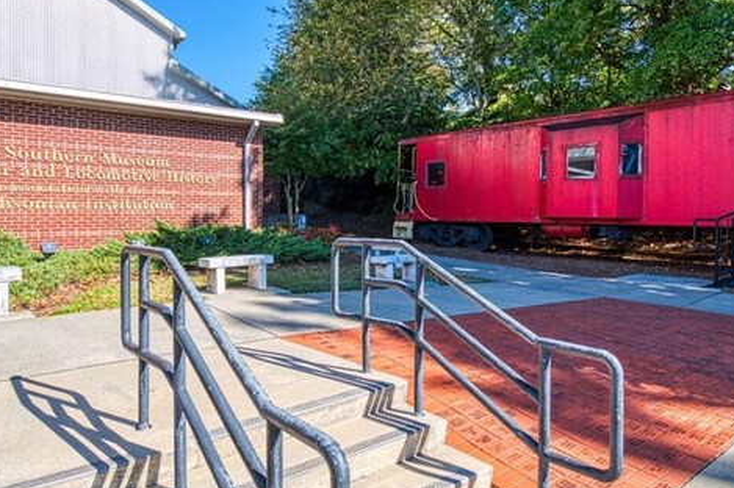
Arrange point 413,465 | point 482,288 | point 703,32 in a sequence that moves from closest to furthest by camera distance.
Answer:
point 413,465, point 482,288, point 703,32

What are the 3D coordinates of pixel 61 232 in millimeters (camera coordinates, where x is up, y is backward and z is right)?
(205, -9046, -5305)

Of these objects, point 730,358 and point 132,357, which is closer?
point 132,357

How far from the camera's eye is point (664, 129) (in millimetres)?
11196

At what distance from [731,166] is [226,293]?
9437mm

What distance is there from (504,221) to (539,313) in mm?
7453

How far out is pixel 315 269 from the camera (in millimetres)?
9522

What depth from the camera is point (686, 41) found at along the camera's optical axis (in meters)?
12.2

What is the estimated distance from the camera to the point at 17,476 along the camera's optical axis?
2.22m

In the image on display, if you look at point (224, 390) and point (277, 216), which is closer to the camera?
point (224, 390)

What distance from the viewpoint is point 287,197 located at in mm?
19945

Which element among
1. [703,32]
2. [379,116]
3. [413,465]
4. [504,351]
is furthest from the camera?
[379,116]

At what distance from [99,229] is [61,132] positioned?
1808 millimetres

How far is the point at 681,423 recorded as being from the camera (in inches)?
146

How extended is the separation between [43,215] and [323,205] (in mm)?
16375

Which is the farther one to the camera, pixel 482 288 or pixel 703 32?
pixel 703 32

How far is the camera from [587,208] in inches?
488

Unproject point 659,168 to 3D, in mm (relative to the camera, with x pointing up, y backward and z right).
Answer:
(1568, -11378, 5926)

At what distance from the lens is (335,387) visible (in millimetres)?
3446

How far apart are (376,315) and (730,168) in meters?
8.21

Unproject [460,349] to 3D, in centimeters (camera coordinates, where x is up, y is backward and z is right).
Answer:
(-94, -499, 83)

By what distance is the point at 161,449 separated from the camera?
101 inches

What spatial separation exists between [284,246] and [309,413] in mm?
7176
